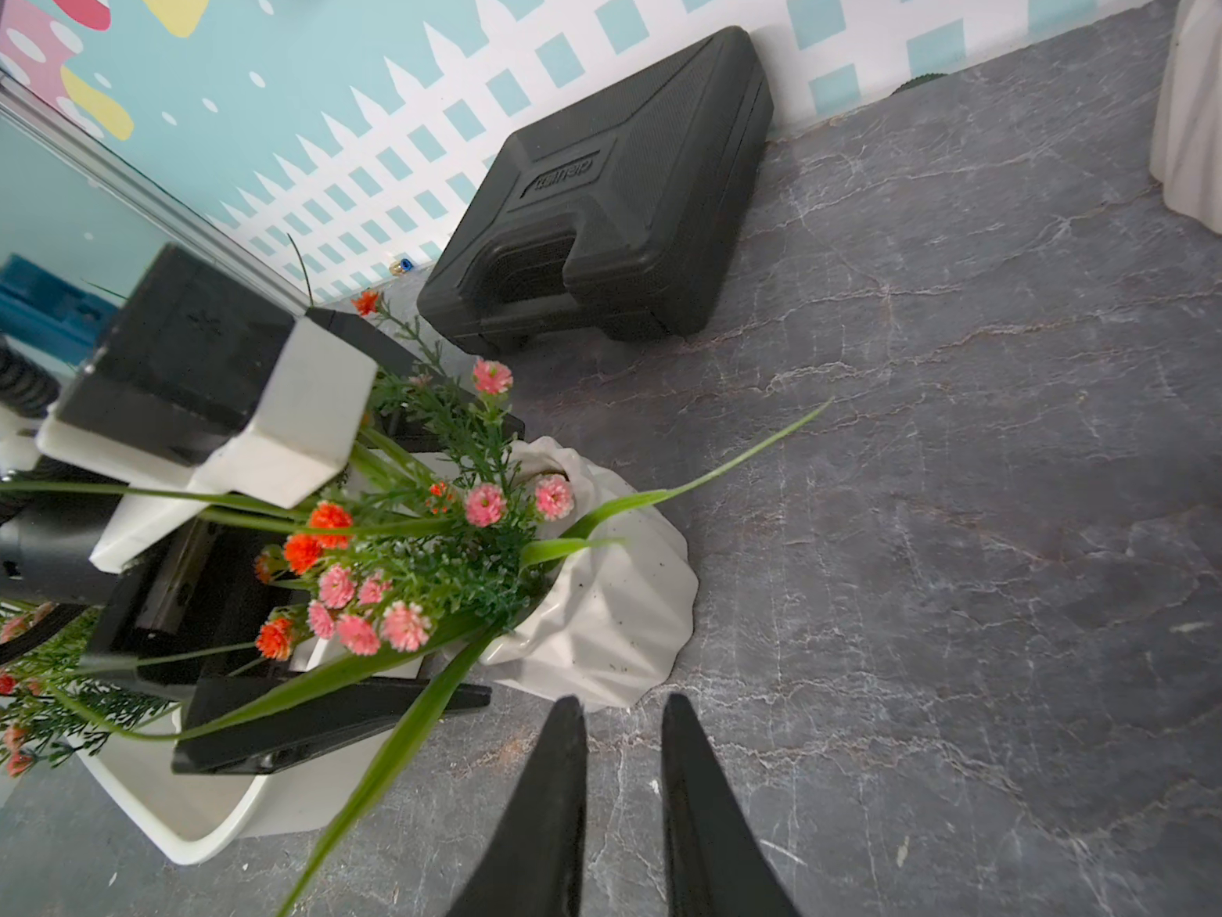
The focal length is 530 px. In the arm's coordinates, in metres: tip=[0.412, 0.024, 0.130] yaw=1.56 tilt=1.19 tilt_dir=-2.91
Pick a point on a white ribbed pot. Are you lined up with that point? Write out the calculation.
White ribbed pot: pixel (601, 602)
Spot straight below the gripper: (814, 805)
Offset right in the picture ≈ -0.043 m
Offset up in the picture ≈ 0.051 m
Picture right, in the arm's axes = (cos(yaw), sin(yaw)) = (cos(1.56), sin(1.56)) = (0.011, 1.000)
Picture up, in the arm's axes = (-sin(yaw), cos(yaw)) = (-1.000, 0.011)
Move = offset right * picture right + offset up * picture up = -0.043 * (0.011, 1.000) + 0.051 * (-1.000, 0.011) = (-0.051, -0.042) m
New position = tip + move = (0.412, 0.024) + (-0.051, -0.042) = (0.361, -0.018) m
Distance to move = sqrt((-0.051)^2 + (-0.042)^2) = 0.066 m
Lined up (within 0.02 m)? 0.066 >= 0.02, so no
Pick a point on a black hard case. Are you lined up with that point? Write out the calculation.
Black hard case: pixel (601, 203)
Spot straight below the gripper: (814, 805)
Offset right in the picture ≈ -0.046 m
Offset up in the picture ≈ 0.277 m
Picture right, in the arm's axes = (cos(yaw), sin(yaw)) = (cos(1.56), sin(1.56)) = (0.011, 1.000)
Picture up, in the arm's axes = (-sin(yaw), cos(yaw)) = (-1.000, 0.011)
Move = offset right * picture right + offset up * picture up = -0.046 * (0.011, 1.000) + 0.277 * (-1.000, 0.011) = (-0.278, -0.043) m
New position = tip + move = (0.412, 0.024) + (-0.278, -0.043) = (0.134, -0.019) m
Distance to move = sqrt((-0.278)^2 + (-0.043)^2) = 0.281 m
Lined up (within 0.02 m)? 0.281 >= 0.02, so no
